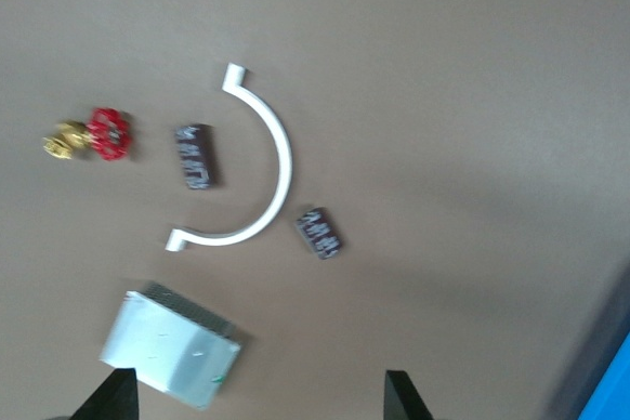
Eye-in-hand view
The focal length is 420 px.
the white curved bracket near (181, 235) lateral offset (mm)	100 to the left
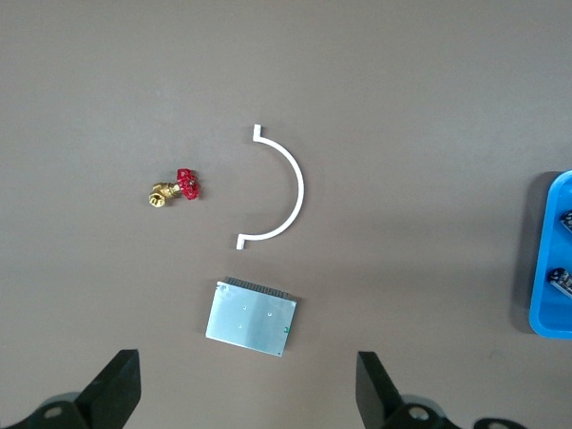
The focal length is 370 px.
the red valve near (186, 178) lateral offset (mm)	119 to the left
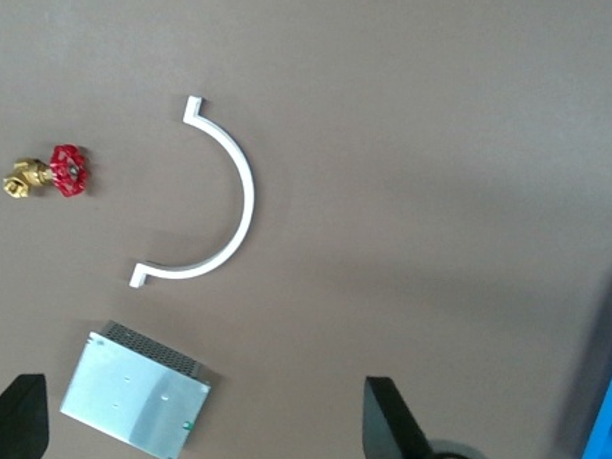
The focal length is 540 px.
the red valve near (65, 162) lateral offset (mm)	153 to the left
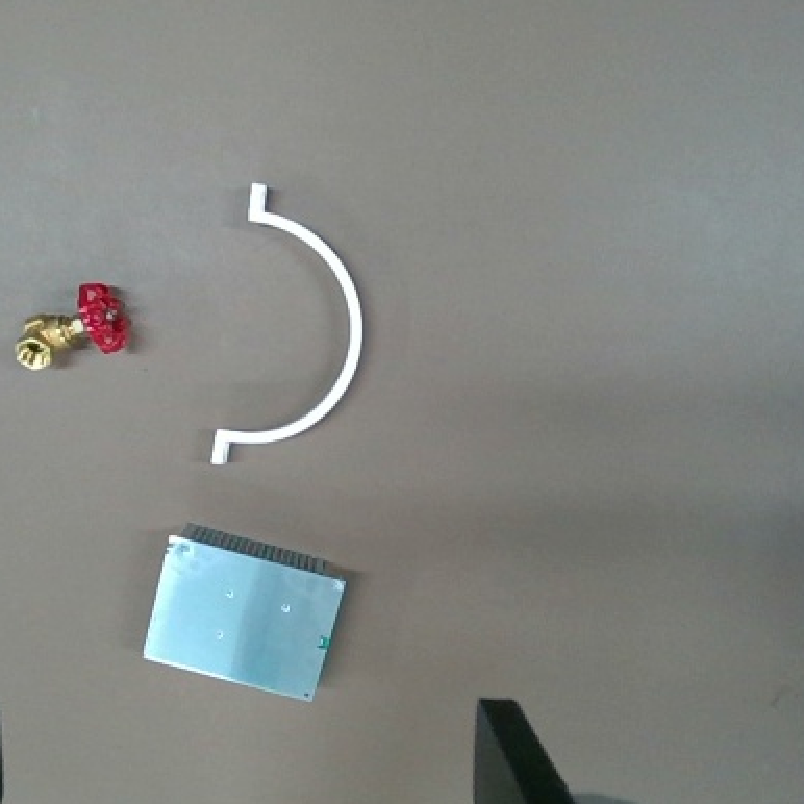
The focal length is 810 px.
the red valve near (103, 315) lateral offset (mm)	117 to the left
